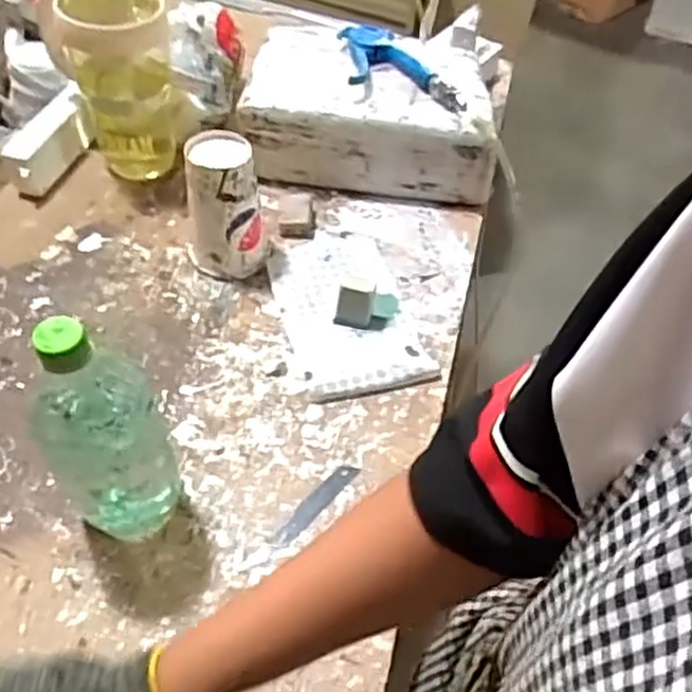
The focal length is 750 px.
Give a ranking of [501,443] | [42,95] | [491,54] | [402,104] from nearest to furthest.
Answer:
[501,443]
[402,104]
[42,95]
[491,54]

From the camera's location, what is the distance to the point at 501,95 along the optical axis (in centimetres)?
114.1

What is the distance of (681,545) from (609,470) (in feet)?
0.254

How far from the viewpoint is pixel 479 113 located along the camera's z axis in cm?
86.7

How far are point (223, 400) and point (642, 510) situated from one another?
50.2 centimetres

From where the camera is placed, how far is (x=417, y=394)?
704mm

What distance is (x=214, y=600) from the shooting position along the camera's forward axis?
573 millimetres

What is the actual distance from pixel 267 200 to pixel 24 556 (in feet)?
1.646

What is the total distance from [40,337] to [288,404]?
0.879 feet

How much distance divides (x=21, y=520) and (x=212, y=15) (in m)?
0.633

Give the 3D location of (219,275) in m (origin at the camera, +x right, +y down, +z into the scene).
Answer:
(-0.132, -0.073, 0.820)

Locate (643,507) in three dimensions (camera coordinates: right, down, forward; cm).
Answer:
(10.4, 5.7, 25.1)

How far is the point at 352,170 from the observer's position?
90.6 cm

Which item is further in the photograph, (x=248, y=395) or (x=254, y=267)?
(x=254, y=267)

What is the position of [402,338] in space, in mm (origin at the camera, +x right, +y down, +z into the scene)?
(58, -7, 750)

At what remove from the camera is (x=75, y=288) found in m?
0.817

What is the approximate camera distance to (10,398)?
0.708m

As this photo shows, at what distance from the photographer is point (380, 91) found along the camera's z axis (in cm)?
89.3

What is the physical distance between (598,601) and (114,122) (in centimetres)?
85.4

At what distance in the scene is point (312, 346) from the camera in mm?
745

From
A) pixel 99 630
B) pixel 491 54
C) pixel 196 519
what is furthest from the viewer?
pixel 491 54

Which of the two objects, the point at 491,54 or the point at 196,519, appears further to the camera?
the point at 491,54
